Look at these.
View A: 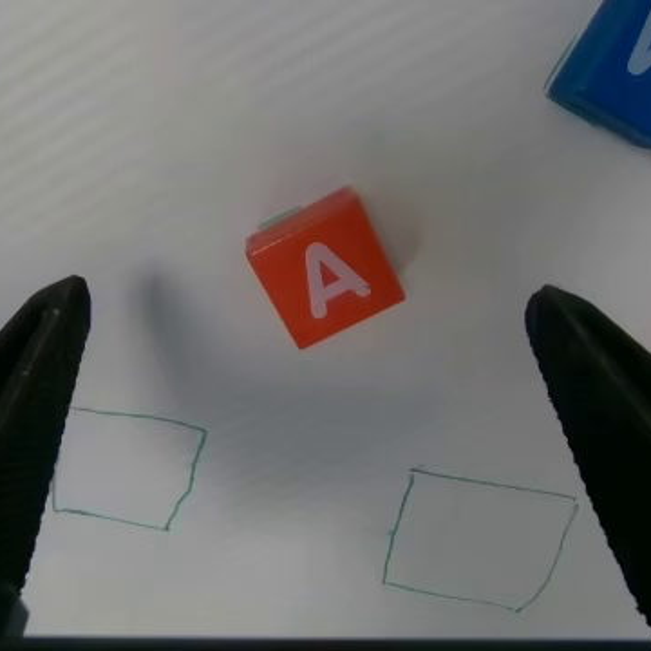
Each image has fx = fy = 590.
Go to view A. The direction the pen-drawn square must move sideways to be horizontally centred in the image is left.
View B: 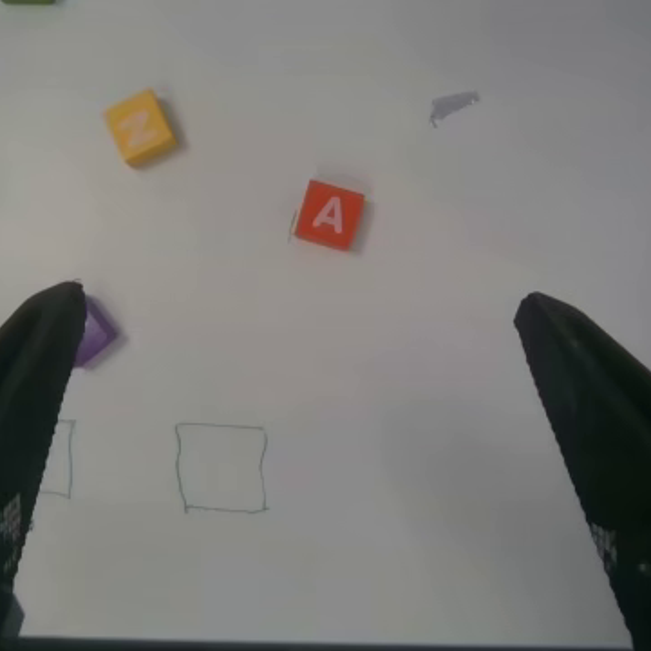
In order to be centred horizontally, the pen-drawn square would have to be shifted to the right.
